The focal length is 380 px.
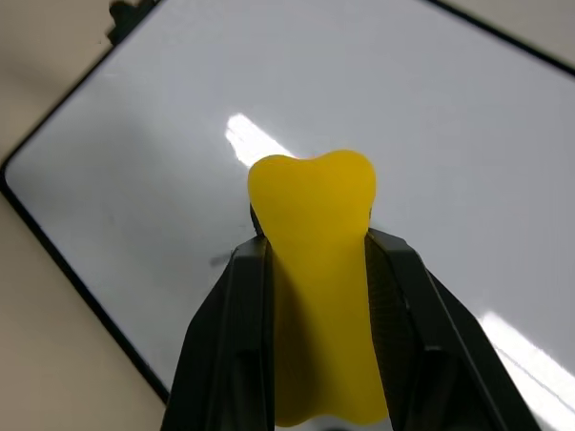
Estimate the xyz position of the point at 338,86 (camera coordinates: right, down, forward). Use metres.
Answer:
(0.023, -0.058, 0.169)

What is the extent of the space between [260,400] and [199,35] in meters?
0.176

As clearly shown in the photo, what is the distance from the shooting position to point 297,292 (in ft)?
0.303

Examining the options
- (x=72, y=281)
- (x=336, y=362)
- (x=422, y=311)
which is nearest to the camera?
(x=422, y=311)

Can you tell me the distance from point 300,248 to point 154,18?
0.543 feet

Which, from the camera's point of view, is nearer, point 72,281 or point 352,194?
point 352,194

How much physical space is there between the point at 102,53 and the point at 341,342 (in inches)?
7.46

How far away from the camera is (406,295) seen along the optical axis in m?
0.069

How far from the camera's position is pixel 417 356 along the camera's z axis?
0.208 feet

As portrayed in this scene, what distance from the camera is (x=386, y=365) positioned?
0.077 meters

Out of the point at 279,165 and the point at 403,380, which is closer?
the point at 403,380

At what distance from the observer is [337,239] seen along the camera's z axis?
0.095m

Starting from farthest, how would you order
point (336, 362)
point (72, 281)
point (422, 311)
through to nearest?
point (72, 281)
point (336, 362)
point (422, 311)

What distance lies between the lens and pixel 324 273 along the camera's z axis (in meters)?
0.093

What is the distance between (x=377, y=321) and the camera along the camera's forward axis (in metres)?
0.085

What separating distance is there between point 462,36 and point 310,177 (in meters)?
0.120

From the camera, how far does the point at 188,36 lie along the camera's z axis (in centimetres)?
18.7

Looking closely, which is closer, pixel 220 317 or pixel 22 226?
pixel 220 317

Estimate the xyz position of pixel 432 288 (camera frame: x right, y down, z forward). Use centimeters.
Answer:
(2.7, 1.4, 7.0)

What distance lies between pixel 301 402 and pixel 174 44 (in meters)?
0.174

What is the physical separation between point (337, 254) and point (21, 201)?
6.57 inches

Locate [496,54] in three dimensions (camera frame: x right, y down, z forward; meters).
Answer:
(0.090, -0.070, 0.162)

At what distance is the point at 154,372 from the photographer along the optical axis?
0.153 m
